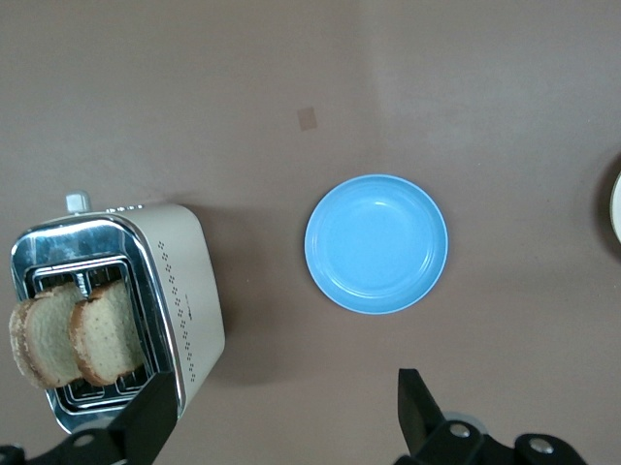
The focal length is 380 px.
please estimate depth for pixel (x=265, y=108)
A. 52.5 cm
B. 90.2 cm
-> A
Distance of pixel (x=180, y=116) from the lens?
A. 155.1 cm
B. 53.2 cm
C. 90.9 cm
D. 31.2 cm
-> B
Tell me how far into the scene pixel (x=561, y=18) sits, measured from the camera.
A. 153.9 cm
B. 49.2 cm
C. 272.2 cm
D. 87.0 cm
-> B
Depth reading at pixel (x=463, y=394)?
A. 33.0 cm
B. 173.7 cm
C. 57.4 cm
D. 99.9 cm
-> C
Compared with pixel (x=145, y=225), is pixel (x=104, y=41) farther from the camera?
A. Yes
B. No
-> A
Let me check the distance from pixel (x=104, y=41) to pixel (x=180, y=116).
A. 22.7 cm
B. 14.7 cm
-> B
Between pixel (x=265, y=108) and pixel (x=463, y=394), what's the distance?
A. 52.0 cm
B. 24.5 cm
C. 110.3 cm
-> A
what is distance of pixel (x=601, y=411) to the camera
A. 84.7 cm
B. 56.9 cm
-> B
